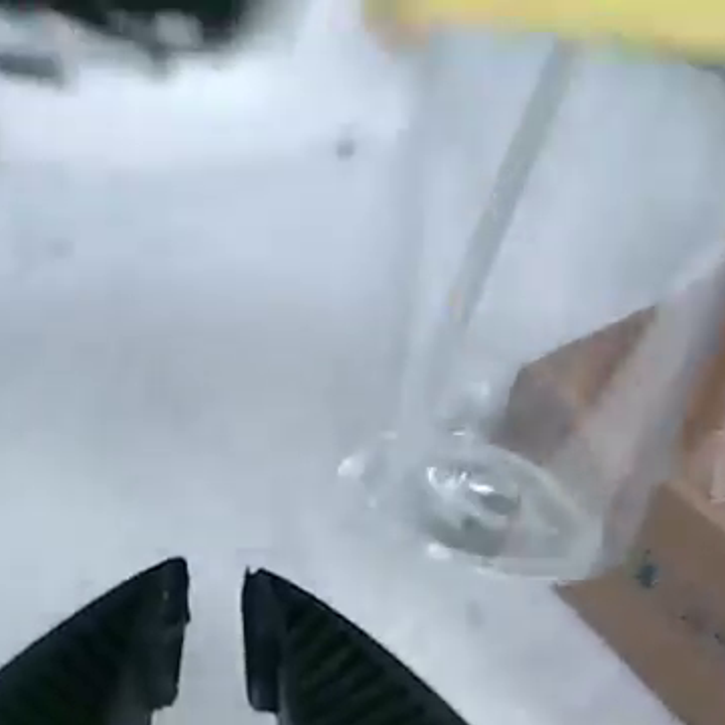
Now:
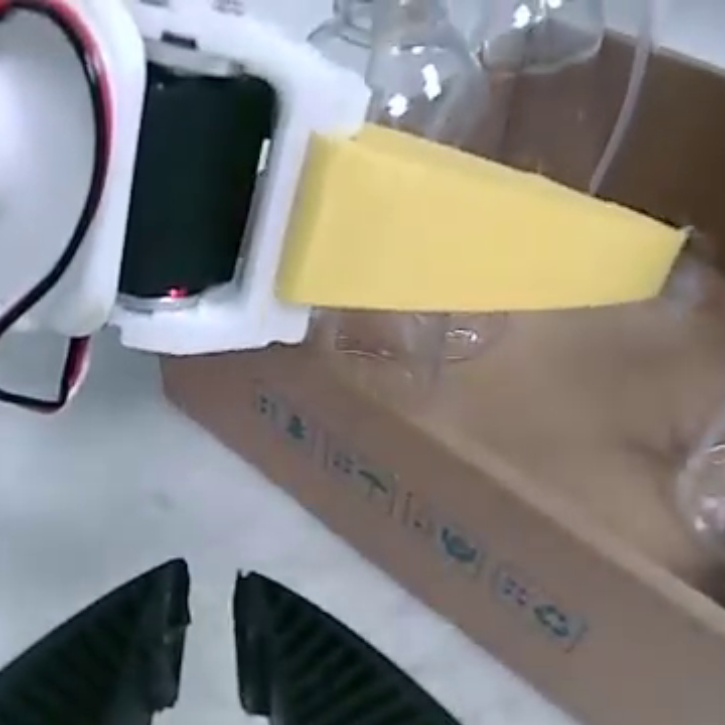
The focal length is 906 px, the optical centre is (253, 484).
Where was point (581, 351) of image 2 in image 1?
out of view
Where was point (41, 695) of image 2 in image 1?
on the gripper
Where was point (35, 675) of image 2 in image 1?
on the gripper
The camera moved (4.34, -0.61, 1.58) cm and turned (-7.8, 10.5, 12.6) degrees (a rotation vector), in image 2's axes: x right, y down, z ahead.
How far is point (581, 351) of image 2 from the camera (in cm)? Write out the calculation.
Match in image 1: out of view, so can't triangulate
Depth ≈ 25.2 cm
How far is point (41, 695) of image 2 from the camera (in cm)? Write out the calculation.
Match in image 1: it moves with the camera, so can't triangulate
Depth ≈ 10.7 cm
